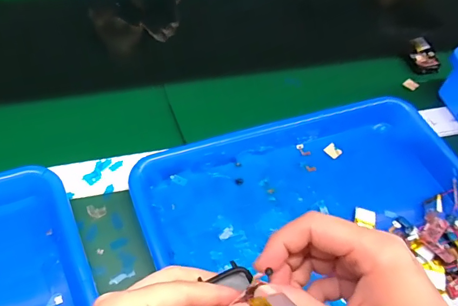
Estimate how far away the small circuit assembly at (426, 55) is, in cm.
56.3
